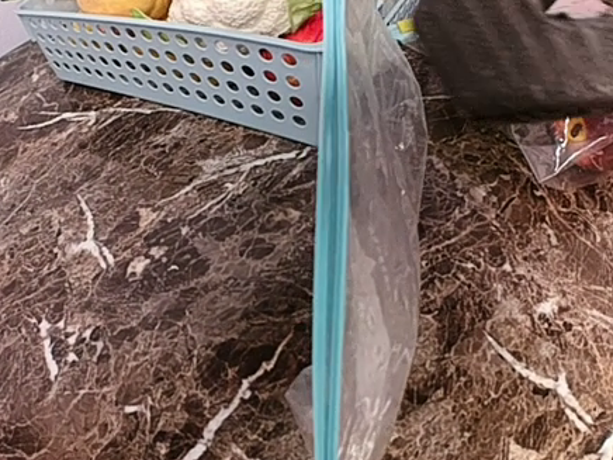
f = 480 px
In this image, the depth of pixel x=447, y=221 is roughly 263mm.
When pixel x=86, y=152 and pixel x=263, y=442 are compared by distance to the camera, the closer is pixel x=263, y=442.
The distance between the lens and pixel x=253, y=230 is 271mm.
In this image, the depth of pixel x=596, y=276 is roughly 234mm.
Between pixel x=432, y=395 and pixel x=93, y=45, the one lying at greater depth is pixel x=93, y=45.
